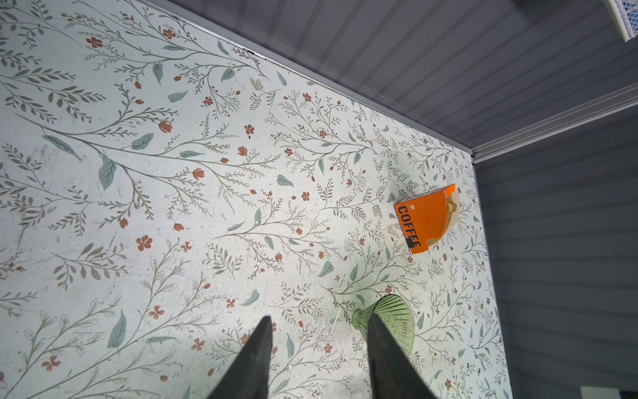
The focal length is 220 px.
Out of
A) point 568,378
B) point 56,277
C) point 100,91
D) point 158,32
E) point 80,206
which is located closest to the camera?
point 56,277

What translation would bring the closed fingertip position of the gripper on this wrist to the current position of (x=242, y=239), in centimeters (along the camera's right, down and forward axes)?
(-11.3, 0.5, 23.9)

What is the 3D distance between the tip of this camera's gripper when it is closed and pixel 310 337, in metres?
0.299

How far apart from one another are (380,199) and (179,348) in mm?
414

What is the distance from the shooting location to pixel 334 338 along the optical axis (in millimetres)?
370

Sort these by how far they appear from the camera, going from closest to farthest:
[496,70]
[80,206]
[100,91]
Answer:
[80,206] → [100,91] → [496,70]

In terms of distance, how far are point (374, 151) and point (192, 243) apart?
402mm

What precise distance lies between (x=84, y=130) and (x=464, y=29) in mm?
604

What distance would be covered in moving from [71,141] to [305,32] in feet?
1.274

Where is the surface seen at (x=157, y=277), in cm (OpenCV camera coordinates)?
(-19.9, 8.9, 27.4)

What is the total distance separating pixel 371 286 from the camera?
0.429 meters

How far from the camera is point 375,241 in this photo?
1.511ft

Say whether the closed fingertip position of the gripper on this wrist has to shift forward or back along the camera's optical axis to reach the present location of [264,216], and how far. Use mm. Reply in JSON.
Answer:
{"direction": "forward", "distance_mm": 263}

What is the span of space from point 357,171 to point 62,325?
45.9 cm

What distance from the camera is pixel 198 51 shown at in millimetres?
363

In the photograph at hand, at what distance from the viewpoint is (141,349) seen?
0.833 feet

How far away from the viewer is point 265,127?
1.288 feet

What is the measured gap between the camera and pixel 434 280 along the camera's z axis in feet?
1.712

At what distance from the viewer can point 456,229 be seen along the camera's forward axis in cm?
61.1

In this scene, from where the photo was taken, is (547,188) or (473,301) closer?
(473,301)

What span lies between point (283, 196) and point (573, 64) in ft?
2.144

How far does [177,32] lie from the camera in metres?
0.352

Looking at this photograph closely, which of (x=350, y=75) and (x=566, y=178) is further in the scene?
(x=566, y=178)

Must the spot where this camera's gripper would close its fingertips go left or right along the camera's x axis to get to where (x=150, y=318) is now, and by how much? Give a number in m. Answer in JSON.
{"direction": "left", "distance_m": 0.198}

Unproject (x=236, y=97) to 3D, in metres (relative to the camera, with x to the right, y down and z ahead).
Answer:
(-0.140, -0.161, 0.378)

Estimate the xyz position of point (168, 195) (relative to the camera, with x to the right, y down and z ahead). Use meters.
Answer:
(-0.201, -0.005, 0.299)

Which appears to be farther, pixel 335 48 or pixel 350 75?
pixel 350 75
